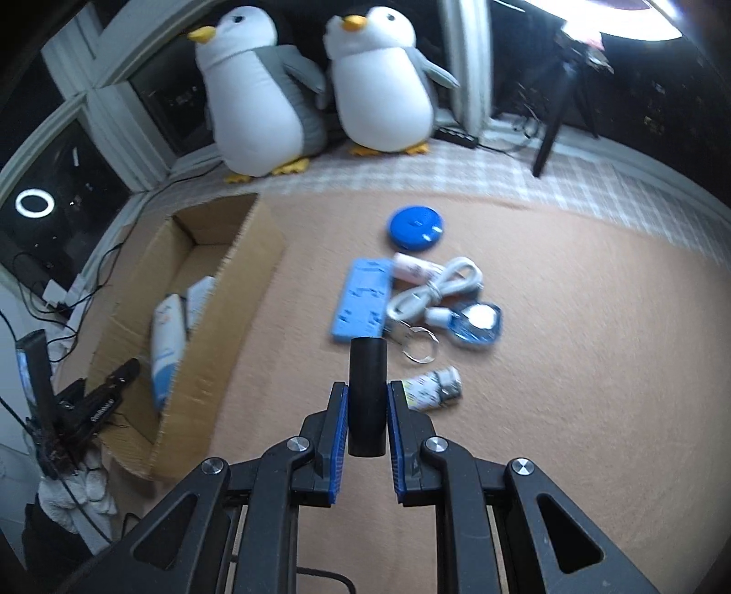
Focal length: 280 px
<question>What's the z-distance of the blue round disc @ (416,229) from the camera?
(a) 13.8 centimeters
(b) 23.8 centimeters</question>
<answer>(b) 23.8 centimeters</answer>
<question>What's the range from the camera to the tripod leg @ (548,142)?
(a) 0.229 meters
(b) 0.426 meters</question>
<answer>(a) 0.229 meters</answer>
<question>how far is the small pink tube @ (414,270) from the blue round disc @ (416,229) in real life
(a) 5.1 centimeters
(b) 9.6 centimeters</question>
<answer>(a) 5.1 centimeters</answer>
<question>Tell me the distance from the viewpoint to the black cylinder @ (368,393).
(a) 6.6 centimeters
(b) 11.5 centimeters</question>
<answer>(b) 11.5 centimeters</answer>
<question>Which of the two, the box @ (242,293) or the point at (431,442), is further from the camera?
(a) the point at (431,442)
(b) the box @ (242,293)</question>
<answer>(b) the box @ (242,293)</answer>
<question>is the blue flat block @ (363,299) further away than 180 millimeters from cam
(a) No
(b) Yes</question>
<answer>(b) Yes</answer>
